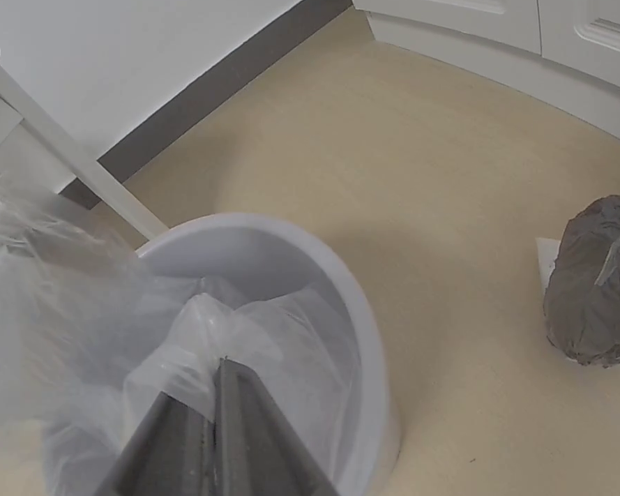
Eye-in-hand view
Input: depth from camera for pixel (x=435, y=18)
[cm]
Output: 49.0 cm
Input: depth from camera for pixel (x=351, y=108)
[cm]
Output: 61.9 cm
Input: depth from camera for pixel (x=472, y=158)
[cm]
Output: 47.3 cm
